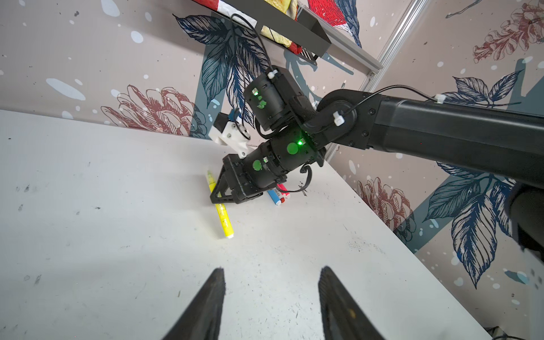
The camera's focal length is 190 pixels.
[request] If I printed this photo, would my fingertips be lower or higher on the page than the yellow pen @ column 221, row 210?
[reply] Lower.
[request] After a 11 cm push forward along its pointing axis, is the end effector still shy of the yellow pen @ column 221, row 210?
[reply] Yes.
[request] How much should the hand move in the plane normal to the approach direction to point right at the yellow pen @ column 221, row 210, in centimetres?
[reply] 8.9 cm to the left and 14.5 cm down.
